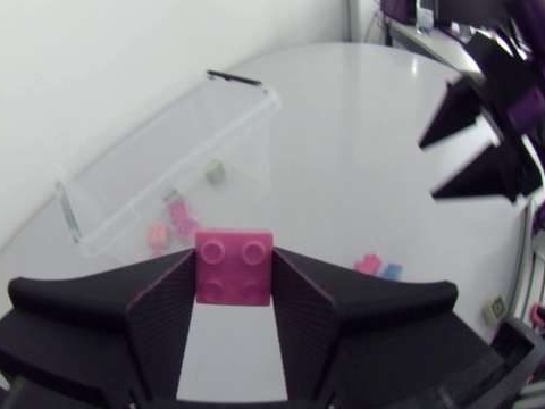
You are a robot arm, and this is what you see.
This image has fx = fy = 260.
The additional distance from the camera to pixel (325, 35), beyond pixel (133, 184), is 26.5 in.
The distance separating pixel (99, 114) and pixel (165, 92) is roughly 12.2 in.
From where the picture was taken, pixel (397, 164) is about 16.8 in away.
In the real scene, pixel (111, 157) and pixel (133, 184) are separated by 2.4 in, point to point.
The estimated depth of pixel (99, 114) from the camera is 19.7 in.
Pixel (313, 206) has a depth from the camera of 15.6 in.
